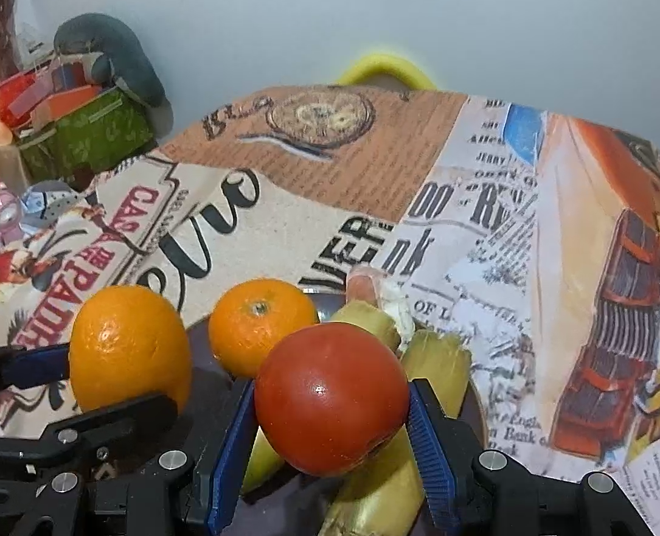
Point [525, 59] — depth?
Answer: 90.5 centimetres
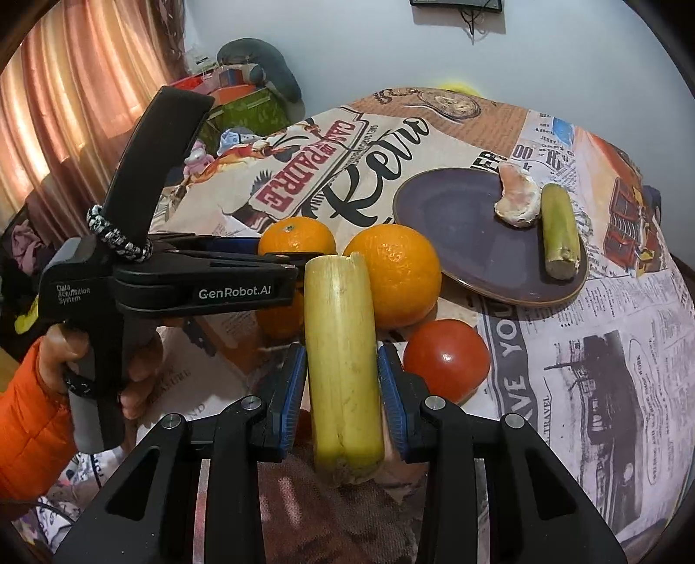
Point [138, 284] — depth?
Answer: 7.9 centimetres
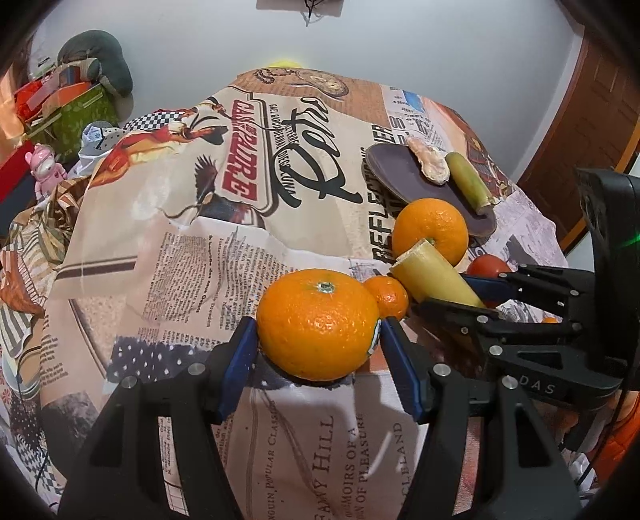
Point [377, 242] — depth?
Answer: 21.8 centimetres
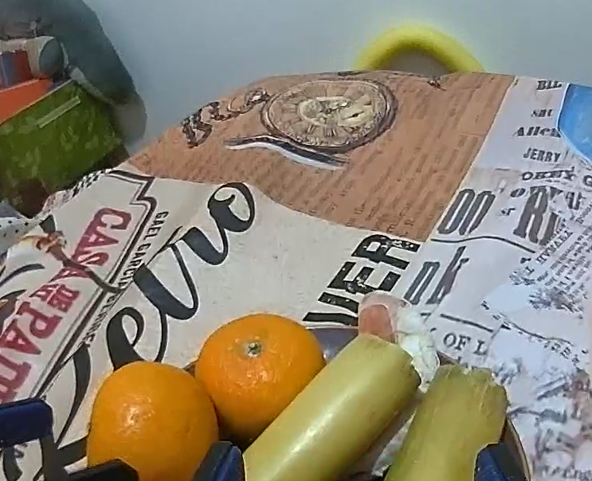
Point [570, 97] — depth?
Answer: 41.7 centimetres
